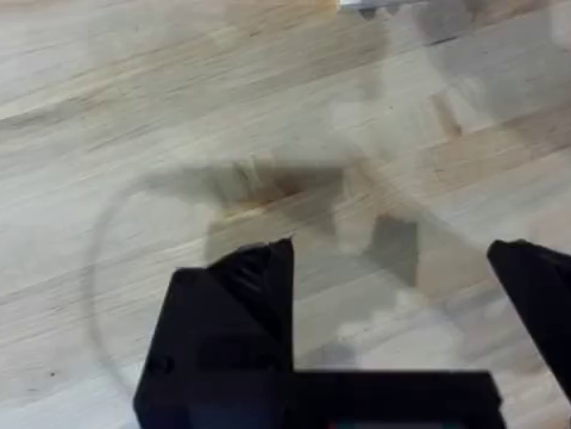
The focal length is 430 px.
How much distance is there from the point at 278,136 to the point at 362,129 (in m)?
0.08

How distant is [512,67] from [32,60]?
43.3 cm

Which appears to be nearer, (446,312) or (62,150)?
(62,150)

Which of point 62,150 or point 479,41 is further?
point 479,41

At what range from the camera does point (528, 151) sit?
41.6 cm

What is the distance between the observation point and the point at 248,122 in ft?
1.27

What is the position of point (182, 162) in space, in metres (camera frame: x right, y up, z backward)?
(-0.090, 0.045, -0.381)

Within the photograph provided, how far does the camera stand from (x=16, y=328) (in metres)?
0.36

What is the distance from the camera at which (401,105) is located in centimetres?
40.3

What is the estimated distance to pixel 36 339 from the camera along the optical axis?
36.6 centimetres

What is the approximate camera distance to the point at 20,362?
365mm

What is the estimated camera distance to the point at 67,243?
0.37 m

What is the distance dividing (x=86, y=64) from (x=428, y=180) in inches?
12.60

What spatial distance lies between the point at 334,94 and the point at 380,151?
0.07 metres

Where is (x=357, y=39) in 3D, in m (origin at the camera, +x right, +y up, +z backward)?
(0.066, 0.160, -0.399)

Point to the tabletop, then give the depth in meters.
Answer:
(36, 179), 0.368 meters

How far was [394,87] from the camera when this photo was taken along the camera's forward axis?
402 millimetres

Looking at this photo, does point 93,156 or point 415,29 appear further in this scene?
point 415,29
